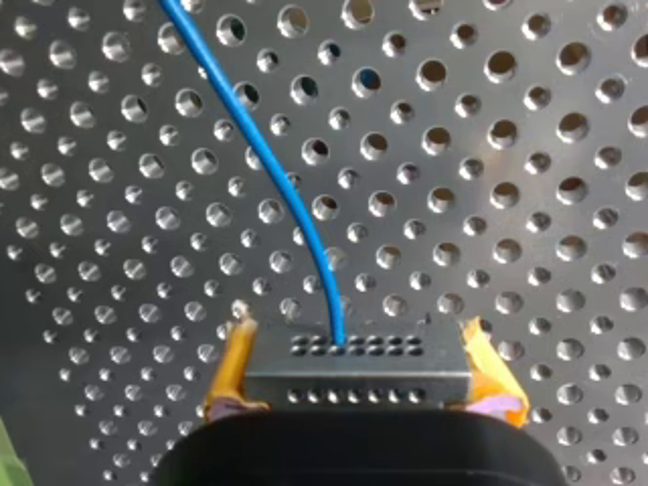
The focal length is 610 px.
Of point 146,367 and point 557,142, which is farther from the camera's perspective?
point 146,367

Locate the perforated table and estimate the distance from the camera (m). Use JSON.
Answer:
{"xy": [604, 203], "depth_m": 0.190}

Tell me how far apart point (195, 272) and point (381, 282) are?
7.2 cm

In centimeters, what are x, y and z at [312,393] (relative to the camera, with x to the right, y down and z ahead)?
(-0.2, 2.8, 11.3)

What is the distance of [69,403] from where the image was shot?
0.28 metres

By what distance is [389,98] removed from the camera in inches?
7.50

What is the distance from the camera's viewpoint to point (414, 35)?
181 millimetres

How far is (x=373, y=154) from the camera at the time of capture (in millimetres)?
201

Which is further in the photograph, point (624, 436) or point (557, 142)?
point (624, 436)

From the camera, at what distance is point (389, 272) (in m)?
0.22

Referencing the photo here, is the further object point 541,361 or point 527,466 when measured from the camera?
point 541,361

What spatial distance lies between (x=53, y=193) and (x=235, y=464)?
0.19 meters

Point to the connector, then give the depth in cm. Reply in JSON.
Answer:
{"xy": [361, 375], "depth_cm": 11.0}

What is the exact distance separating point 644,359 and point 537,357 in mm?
36

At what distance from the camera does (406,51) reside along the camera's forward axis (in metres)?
0.18

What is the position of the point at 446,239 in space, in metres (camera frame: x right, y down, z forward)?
(0.042, -0.001, 0.207)

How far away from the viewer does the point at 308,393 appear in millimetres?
113

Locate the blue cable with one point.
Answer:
(264, 160)

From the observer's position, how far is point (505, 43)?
17.6cm

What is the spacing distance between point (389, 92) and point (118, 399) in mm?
183
